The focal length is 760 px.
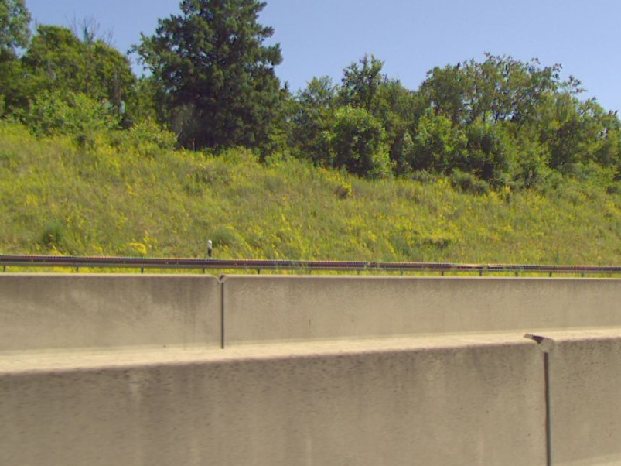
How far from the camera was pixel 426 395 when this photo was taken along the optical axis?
3.43 metres

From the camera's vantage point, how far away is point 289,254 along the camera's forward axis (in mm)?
30361

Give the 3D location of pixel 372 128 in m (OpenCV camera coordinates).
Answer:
(3.46, -5.59, 42.70)

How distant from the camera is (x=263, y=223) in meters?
32.3

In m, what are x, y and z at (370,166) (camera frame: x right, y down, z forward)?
(3.41, -3.62, 42.96)

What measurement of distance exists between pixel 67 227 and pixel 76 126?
13445mm

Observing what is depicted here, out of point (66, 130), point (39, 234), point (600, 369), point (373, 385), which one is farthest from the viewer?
point (66, 130)

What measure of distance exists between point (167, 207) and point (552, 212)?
24140 millimetres

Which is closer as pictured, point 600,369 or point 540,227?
point 600,369

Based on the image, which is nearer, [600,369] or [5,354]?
[600,369]

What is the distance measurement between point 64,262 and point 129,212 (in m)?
7.69

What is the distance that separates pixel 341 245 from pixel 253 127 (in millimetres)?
42249

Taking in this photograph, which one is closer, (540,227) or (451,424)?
(451,424)

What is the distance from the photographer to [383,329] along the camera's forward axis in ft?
27.2

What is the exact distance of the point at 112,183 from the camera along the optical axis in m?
31.5

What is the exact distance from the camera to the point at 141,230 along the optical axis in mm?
27185

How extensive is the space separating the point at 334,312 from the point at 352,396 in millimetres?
4722

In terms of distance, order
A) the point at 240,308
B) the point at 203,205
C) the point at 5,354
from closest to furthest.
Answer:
1. the point at 5,354
2. the point at 240,308
3. the point at 203,205

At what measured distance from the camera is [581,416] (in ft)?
13.0

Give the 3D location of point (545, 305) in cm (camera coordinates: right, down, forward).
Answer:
(298, 88, 960)

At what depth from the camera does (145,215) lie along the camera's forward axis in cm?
2988

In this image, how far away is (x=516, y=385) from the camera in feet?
12.2

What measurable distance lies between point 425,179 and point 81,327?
39.6 m
